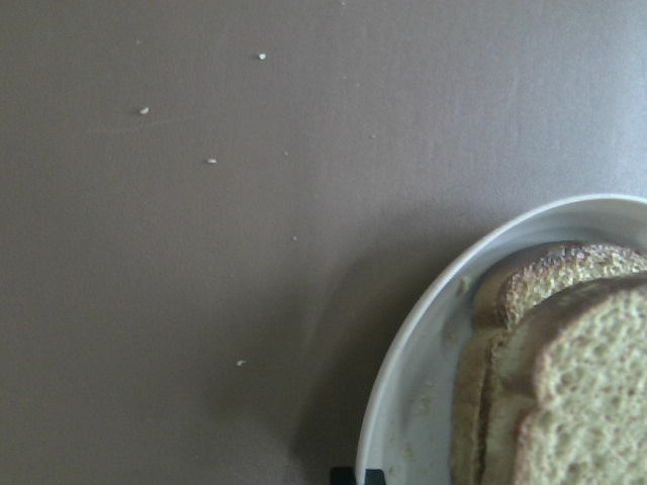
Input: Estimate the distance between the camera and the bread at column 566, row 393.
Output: 5.5 inches
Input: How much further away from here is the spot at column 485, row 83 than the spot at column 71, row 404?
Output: 1.6 inches
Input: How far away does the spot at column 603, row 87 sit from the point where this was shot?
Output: 7.9 inches
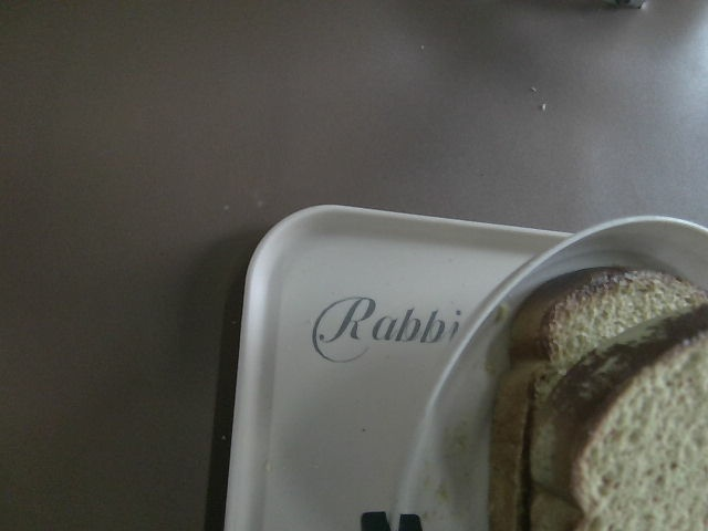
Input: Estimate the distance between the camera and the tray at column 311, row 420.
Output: 8.3 inches
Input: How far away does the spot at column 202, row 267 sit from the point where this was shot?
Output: 8.2 inches
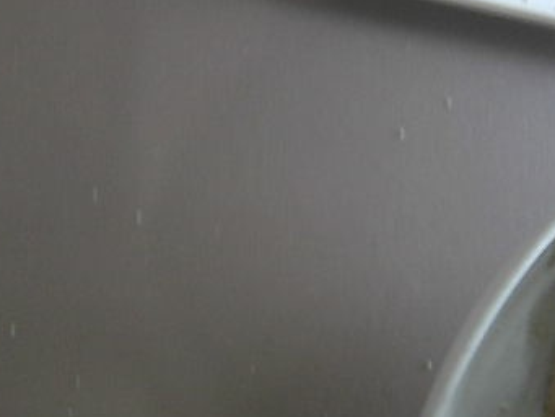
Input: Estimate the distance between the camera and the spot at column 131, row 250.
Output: 8.6 inches
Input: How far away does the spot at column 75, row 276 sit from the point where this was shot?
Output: 8.4 inches
